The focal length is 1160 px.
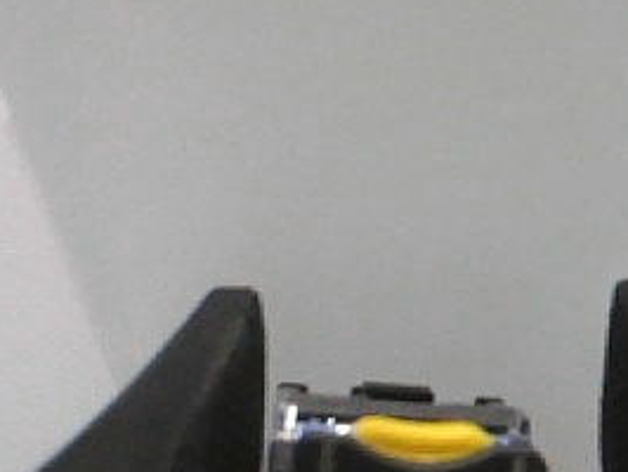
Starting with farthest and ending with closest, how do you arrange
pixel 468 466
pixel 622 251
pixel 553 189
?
pixel 553 189 → pixel 622 251 → pixel 468 466

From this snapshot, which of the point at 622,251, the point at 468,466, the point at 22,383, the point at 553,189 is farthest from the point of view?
the point at 553,189

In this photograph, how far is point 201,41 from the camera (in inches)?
82.61

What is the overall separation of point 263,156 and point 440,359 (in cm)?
51.1

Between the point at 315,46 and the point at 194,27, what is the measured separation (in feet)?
0.824

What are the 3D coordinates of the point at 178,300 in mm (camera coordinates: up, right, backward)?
(-85, -182, -1641)

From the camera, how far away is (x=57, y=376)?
1210 millimetres

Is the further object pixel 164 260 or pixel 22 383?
pixel 164 260

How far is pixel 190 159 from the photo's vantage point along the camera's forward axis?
1861mm

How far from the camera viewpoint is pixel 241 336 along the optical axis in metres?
0.106

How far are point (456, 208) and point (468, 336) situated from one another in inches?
9.27

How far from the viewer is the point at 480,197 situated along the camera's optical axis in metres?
1.665

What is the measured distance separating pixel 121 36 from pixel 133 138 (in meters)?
0.321

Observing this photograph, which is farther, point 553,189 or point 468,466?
point 553,189

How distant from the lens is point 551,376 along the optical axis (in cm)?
141.6

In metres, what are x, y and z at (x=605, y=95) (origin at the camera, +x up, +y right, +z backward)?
(0.215, 0.452, -1.774)

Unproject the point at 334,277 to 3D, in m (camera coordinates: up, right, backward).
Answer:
(-0.055, 0.027, -1.610)

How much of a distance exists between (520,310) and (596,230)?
0.172m

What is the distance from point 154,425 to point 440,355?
140.0 centimetres

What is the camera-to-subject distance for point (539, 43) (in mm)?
1906

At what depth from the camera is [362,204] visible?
170.1 cm

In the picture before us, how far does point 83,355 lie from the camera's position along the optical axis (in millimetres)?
1276
